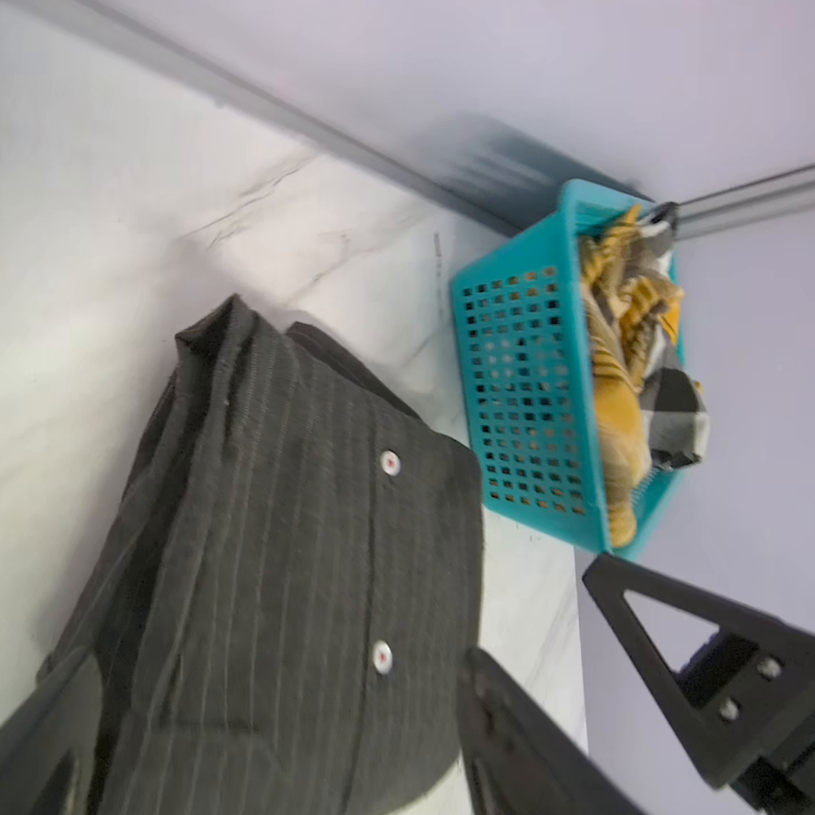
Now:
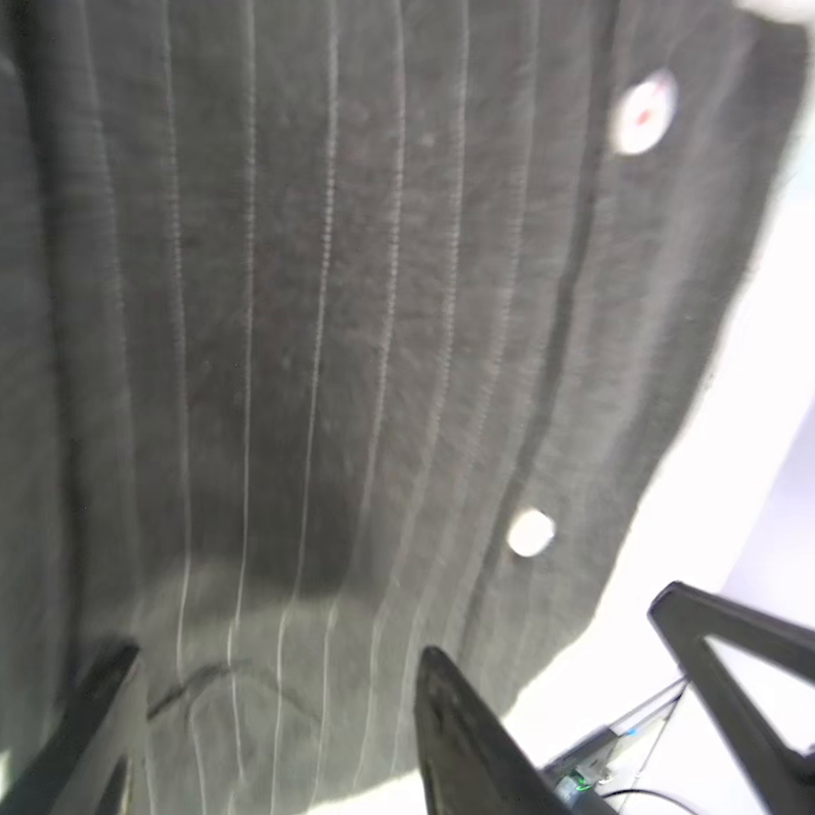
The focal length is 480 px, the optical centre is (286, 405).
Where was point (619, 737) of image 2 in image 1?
out of view
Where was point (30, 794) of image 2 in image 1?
on the gripper
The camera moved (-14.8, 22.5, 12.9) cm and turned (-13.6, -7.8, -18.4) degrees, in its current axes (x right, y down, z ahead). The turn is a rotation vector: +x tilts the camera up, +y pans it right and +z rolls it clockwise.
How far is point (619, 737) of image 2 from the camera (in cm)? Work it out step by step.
In image 1: out of view, so can't triangulate
Depth by eye: about 44.9 cm
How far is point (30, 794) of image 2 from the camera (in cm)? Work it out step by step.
In image 1: it moves with the camera, so can't triangulate
Depth by eye: about 6.1 cm
